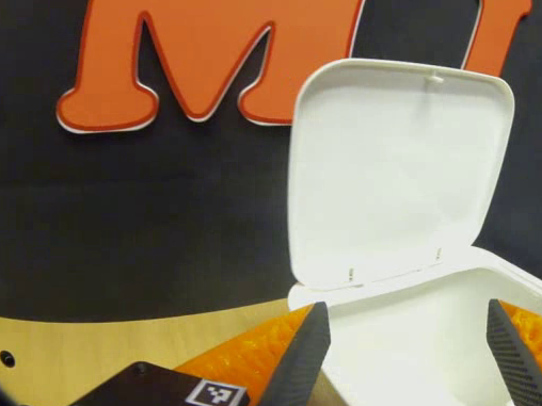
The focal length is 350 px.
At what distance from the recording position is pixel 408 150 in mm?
234

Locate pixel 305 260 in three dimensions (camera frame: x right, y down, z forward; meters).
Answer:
(0.024, 0.048, 0.252)

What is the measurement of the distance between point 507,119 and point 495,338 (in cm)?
22.6

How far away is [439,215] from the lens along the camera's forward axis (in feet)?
0.912

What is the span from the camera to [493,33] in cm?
39.3

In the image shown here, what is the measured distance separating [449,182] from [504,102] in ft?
0.310

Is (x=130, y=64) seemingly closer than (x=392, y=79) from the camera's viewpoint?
No

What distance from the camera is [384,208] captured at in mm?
254

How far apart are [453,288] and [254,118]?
0.311 meters

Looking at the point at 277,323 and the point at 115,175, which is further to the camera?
the point at 115,175

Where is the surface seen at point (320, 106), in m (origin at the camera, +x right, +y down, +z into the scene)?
(0.028, -0.066, 0.196)

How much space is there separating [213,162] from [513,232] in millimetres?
704

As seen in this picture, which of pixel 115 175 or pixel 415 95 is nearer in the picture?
pixel 415 95

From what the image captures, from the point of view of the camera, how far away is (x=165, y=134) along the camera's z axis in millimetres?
367

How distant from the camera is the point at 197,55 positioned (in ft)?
1.057

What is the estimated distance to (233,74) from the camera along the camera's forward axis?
13.57 inches

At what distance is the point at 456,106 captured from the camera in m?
0.220

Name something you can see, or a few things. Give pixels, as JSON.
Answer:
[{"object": "white desktop bin", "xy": [462, 399]}]
